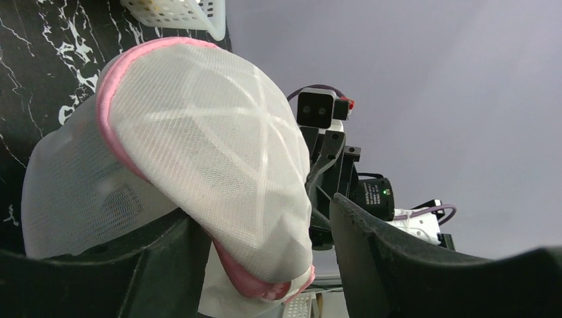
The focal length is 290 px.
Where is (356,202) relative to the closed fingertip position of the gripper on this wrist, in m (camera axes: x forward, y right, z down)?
(0.205, 0.102, 0.033)

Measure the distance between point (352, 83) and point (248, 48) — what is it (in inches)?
12.05

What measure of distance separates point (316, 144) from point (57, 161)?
0.217 metres

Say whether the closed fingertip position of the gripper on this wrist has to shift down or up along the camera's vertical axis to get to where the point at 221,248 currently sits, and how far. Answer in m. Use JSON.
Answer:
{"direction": "down", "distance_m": 0.018}

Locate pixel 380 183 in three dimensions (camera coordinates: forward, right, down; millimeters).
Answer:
(356, 130, 27)

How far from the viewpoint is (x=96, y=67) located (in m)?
0.302

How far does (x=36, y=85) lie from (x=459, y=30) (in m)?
0.817

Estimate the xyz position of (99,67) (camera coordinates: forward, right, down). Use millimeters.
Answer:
(306, -190, -101)

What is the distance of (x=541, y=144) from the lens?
0.681 metres

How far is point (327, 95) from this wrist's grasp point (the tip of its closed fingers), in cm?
20.3

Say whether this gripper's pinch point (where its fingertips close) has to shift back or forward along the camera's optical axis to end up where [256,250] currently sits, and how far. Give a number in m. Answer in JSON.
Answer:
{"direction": "back", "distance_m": 0.030}

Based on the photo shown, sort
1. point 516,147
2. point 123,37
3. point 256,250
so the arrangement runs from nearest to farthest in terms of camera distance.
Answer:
point 256,250 → point 123,37 → point 516,147

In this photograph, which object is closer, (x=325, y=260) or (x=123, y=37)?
(x=123, y=37)

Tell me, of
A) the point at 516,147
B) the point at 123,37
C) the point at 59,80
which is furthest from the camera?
the point at 516,147

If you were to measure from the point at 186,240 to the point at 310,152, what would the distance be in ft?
0.645

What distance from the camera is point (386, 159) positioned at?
30.08 inches

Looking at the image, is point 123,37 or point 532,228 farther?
point 532,228

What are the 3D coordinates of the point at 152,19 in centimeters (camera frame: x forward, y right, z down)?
(36.9, -16.0, -18.5)

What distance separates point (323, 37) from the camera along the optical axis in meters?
0.755

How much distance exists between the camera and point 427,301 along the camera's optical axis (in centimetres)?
5.6

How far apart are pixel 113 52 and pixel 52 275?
0.356m

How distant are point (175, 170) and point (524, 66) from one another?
33.76 inches

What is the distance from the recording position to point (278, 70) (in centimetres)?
79.4

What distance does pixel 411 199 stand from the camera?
2.527ft

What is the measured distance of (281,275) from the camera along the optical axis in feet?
0.419

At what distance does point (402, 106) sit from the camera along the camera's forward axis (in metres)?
0.734
